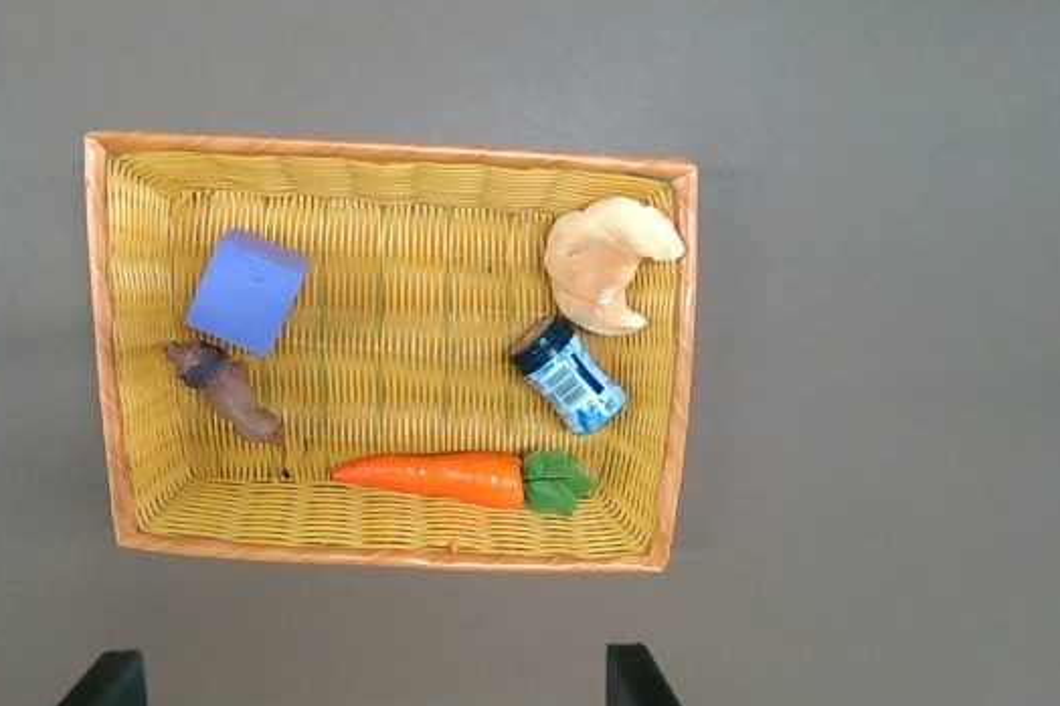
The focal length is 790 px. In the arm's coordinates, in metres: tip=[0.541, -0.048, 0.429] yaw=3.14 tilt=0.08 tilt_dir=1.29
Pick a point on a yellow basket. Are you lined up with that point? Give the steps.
Yellow basket: pixel (419, 239)
Where the gripper would land: (424, 341)
Gap right in the picture ≈ -0.002 m
Gap up in the picture ≈ 0.075 m
Picture right, in the arm's axes = (cos(yaw), sin(yaw)) = (cos(3.14), sin(3.14)) = (-1.000, 0.002)
Picture up, in the arm's axes = (-sin(yaw), cos(yaw)) = (-0.002, -1.000)
Move = gap right × picture right + gap up × picture up = -0.002 × (-1.000, 0.002) + 0.075 × (-0.002, -1.000) = (0.002, -0.075) m
New position = tip + move = (0.541, -0.048) + (0.002, -0.075) = (0.543, -0.123) m
Length of the move = √(0.002² + (-0.075)²) = 0.075 m
Lined up (within 0.02 m)? 0.075 ≥ 0.02, so no
